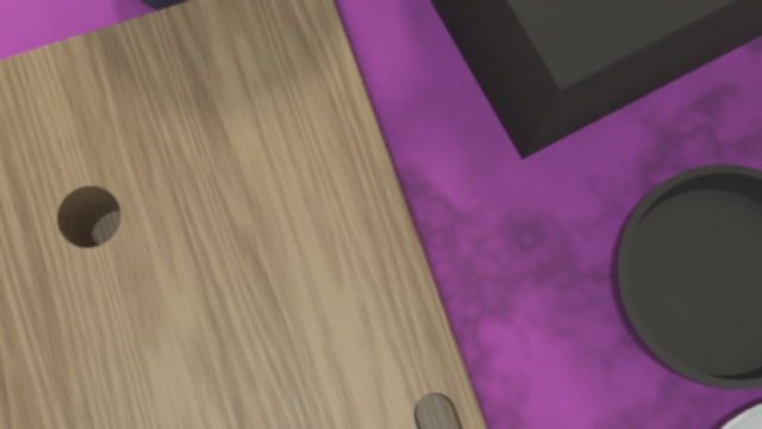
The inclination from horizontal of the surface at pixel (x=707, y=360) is 0°.
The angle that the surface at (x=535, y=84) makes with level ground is 90°.
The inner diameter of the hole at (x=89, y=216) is 1.8cm.
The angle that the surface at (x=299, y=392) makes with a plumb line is 90°.
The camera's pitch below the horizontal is 78°.
